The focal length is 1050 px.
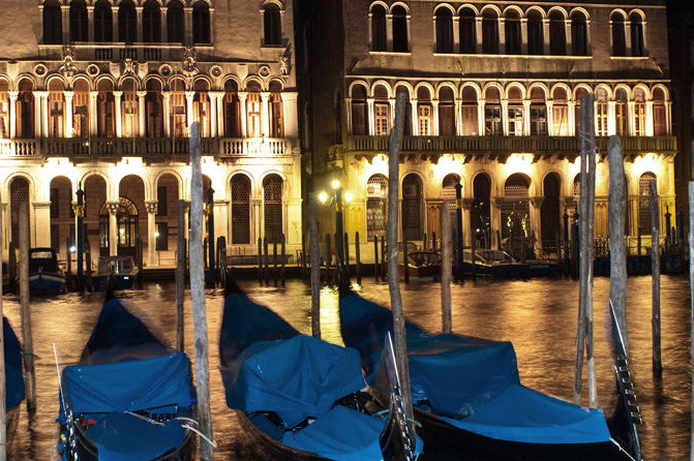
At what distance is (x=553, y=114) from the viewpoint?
117 feet

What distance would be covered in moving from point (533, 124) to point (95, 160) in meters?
14.5

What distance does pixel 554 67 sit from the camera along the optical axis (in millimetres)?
35533

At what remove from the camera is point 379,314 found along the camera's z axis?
11.7 m

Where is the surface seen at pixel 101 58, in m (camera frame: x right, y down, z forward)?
(-7.53, -5.29, 31.93)

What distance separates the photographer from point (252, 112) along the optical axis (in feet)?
108

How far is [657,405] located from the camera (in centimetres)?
1124

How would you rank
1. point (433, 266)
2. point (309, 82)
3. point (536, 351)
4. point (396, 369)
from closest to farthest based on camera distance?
1. point (396, 369)
2. point (536, 351)
3. point (433, 266)
4. point (309, 82)

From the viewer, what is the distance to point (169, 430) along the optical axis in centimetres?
856

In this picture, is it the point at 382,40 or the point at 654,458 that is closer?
the point at 654,458

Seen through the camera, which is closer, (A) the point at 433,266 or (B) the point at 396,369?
(B) the point at 396,369

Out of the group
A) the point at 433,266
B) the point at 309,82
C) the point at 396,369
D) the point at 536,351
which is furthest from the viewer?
the point at 309,82

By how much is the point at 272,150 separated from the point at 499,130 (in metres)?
7.75

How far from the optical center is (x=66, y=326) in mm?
19184

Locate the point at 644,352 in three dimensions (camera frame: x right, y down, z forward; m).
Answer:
(4.04, 1.66, 14.58)

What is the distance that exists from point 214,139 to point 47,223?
571 centimetres

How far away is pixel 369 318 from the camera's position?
11801 millimetres

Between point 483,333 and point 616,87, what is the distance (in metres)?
20.8

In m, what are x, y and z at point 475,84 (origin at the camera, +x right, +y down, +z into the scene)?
(4.21, -4.82, 34.81)

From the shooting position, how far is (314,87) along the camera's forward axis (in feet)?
122

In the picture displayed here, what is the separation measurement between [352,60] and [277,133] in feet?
11.1

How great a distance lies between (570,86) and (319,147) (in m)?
8.74

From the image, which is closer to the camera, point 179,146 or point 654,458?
point 654,458
